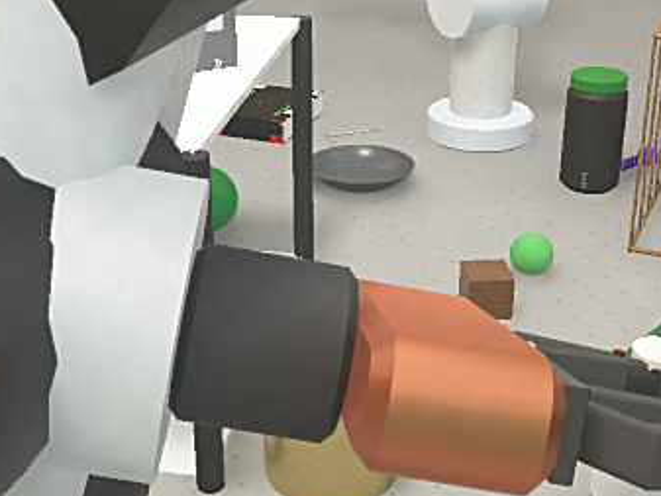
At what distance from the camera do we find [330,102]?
146.8cm

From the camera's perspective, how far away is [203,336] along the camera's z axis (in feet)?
0.894

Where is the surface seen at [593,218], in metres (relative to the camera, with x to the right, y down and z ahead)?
(0.272, -0.031, 1.114)

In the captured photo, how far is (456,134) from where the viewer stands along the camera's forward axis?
1285mm

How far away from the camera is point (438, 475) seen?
246 millimetres

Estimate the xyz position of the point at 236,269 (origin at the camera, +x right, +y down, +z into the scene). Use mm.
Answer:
(-25, 6, 282)

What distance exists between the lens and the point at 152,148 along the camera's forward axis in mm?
307

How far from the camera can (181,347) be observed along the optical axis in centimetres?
27.4

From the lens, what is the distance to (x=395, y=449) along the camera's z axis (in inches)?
9.51

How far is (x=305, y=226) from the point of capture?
0.999m

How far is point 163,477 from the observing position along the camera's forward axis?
2.369ft

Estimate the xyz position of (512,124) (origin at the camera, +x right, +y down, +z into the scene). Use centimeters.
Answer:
(21.8, -14.8, 128.1)
